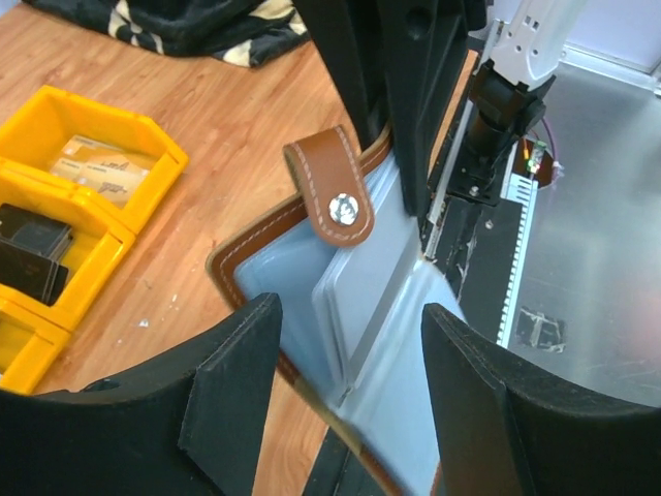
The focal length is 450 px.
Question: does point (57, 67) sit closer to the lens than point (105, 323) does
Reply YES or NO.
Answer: NO.

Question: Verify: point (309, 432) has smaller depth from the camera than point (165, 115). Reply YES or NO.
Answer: YES.

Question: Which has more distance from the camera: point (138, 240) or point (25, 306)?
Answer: point (138, 240)

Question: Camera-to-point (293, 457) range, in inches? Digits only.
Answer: 16.8

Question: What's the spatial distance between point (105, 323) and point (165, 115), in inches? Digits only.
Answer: 11.9

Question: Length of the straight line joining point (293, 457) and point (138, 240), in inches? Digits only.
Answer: 11.9

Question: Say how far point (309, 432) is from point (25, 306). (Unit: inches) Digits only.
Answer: 11.5

